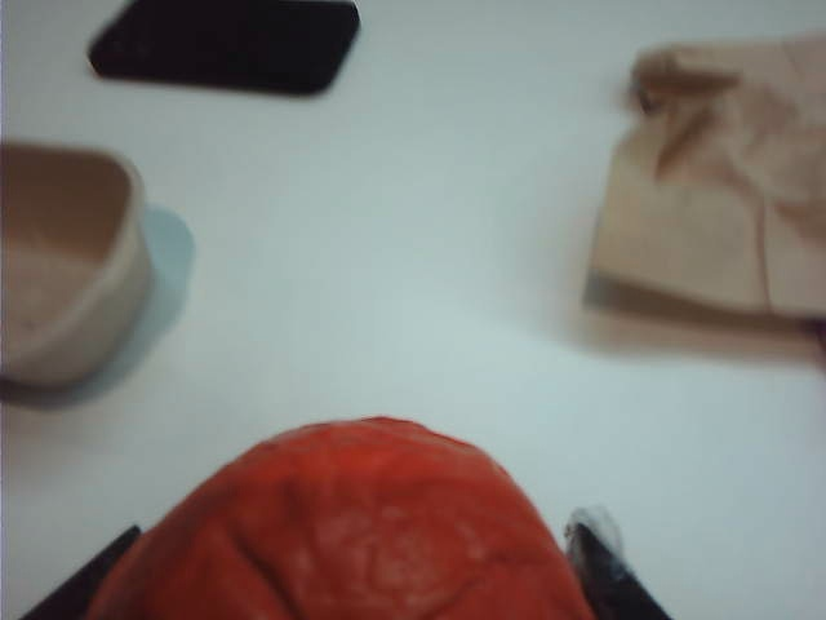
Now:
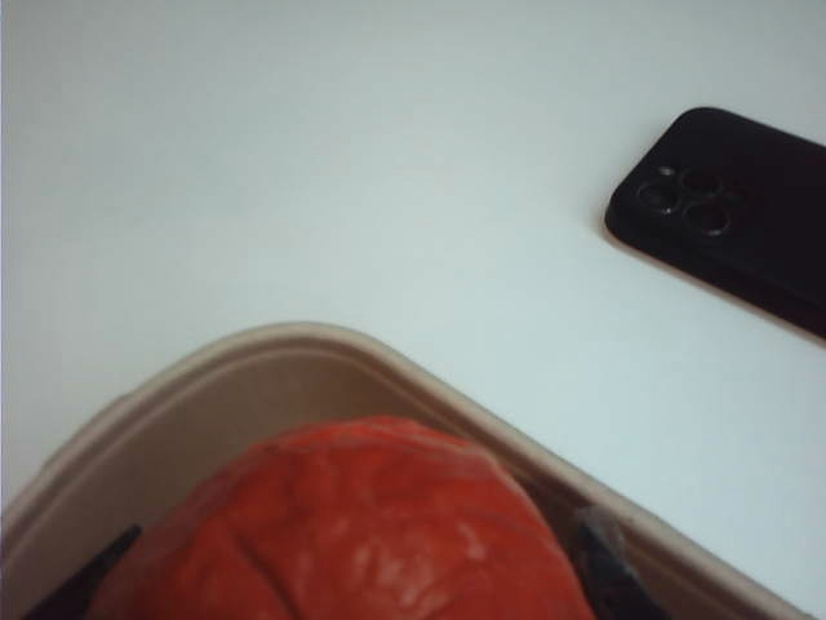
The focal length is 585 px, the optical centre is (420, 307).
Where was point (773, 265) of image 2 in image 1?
[176, 66]
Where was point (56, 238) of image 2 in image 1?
out of view
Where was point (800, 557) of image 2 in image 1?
[178, 178]
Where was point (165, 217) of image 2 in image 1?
out of view
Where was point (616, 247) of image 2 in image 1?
[108, 87]
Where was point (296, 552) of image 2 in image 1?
on the gripper
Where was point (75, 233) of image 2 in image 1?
out of view
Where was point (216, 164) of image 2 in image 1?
out of view
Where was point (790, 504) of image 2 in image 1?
[177, 161]
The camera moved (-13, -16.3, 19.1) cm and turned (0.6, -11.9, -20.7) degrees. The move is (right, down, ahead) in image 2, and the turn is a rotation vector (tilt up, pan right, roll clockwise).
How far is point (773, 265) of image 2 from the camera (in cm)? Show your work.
In image 1: (176, 66)
Lens distortion: small
With the camera's turn undone = (176, 66) rotated by (-0.6, 11.9, 20.7) degrees = (400, 38)
Shift in x = 400 - 773 = -373 px
Pixels from centre = 400 - 420 = -20 px
Depth = (focal length × move right - pixels from centre × move ahead) / shift = (585 × (-13) - (-20) × 19.1) / (-373) = (-7605 - (-382)) / (-373) = -7223 / (-373) = 19.4 cm
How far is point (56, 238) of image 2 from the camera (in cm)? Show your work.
In image 1: out of view, so can't triangulate
Depth ≈ 23.5 cm
